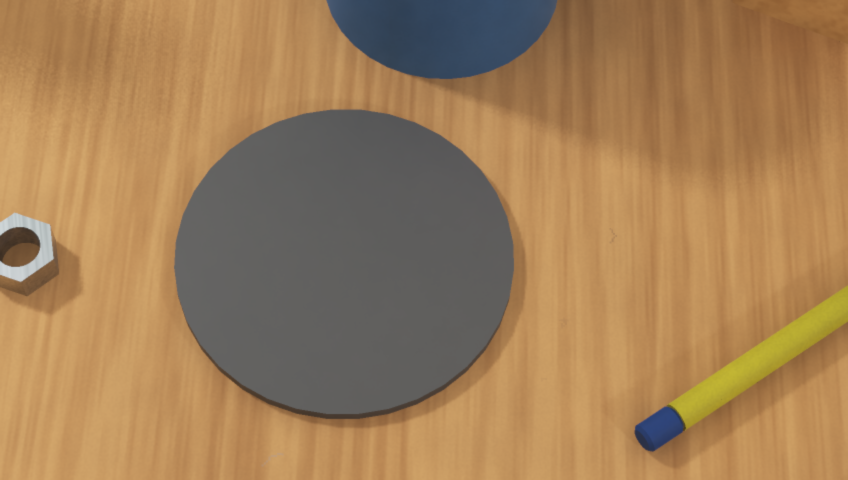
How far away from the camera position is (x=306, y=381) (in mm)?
475

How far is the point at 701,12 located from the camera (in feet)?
1.767

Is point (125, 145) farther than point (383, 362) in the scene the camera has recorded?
Yes

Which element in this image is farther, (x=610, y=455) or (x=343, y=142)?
(x=343, y=142)

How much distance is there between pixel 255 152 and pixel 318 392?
0.079 metres

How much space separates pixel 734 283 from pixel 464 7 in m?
0.112

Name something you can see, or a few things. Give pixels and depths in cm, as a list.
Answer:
- coaster (344, 264): 49.1 cm

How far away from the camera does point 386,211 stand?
1.638 feet

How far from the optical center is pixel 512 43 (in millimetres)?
519

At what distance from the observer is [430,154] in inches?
20.01

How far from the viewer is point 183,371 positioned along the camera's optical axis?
47.9cm

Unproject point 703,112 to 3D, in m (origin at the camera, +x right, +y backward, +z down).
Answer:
(0.086, -0.522, -0.039)

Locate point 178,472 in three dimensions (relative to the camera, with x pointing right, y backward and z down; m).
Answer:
(-0.067, -0.466, 0.064)

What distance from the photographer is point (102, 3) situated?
1.753 feet

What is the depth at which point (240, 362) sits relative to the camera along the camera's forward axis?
18.77 inches

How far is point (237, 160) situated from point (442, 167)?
61mm
